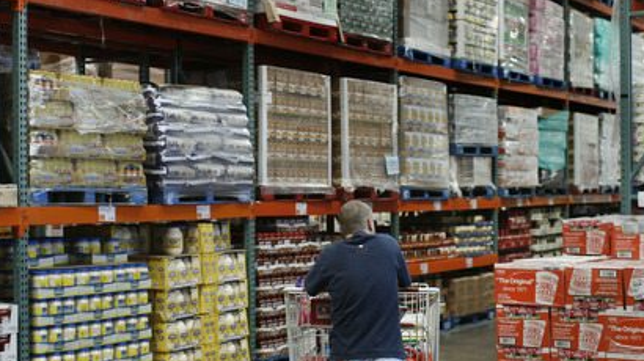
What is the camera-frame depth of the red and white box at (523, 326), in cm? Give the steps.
Opposite edges: (495, 325), (551, 325)
Real span parallel to the image plane ≈ 33.5 cm
Apparent span = 551 − 495 = 56 px
Focal length ≈ 960 px
Distance = focal length × real span / apparent span = 960 × 33.5 / 56 = 574.3 cm
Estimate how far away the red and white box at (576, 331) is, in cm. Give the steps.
Opposite edges: (551, 330), (603, 330)
Real span parallel to the image plane ≈ 30.7 cm
Apparent span = 603 − 551 = 52 px
Distance = focal length × real span / apparent span = 960 × 30.7 / 52 = 566.8 cm
